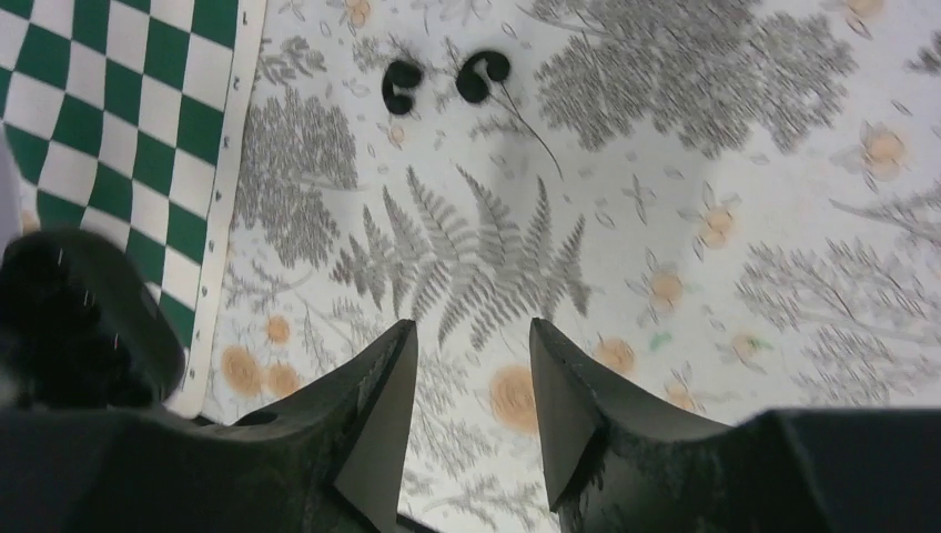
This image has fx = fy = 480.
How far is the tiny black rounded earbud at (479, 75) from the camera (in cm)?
21.9
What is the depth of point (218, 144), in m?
0.306
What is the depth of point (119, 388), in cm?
15.0
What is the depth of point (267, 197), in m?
0.302
